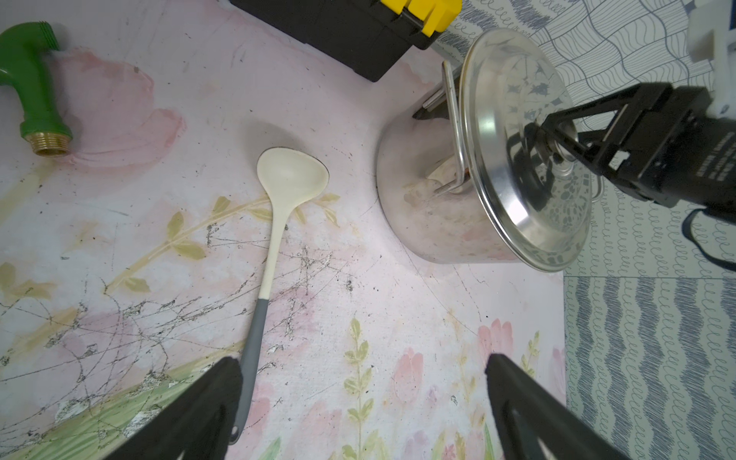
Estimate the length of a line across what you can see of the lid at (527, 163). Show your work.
Physical span ≈ 25.3 cm
Opposite edges: (493, 29), (555, 271)
Apparent span = √((555 − 493)² + (271 − 29)²) = 250 px
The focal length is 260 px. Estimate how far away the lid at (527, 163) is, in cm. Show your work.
Distance = focal length × physical span ÷ apparent span = 260 × 25.3 ÷ 250 = 26.3 cm
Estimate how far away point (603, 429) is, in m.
0.562
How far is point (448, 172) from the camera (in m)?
0.258
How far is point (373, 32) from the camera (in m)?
0.314
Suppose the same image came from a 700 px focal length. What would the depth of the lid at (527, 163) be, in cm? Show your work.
Distance = focal length × physical span ÷ apparent span = 700 × 25.3 ÷ 250 = 70.8 cm
